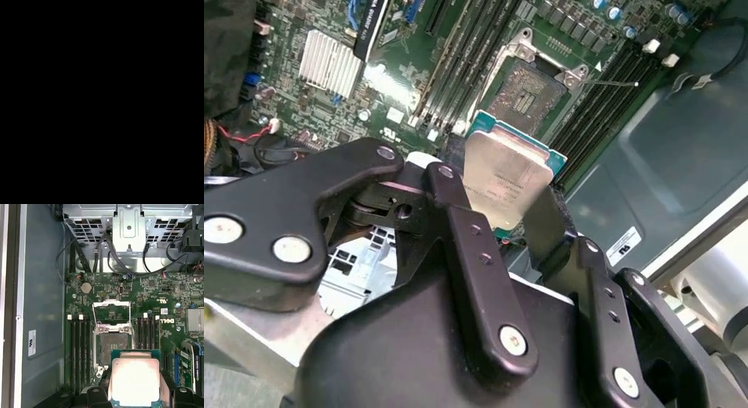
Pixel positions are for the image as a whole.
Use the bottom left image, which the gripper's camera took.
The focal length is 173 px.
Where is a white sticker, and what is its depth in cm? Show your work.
Pixel: (32, 343)
Edge pixels: (32, 330), (32, 355)
Apparent span = 355 − 330 = 25 px
Real span ≈ 3.0 cm
Distance from the camera = focal length × real span ÷ apparent span = 173 × 3.0 ÷ 25 = 20.8 cm
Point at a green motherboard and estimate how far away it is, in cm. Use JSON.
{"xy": [161, 286], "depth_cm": 32.7}
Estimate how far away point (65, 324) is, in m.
0.318
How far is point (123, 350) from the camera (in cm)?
15.7
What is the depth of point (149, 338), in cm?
31.5
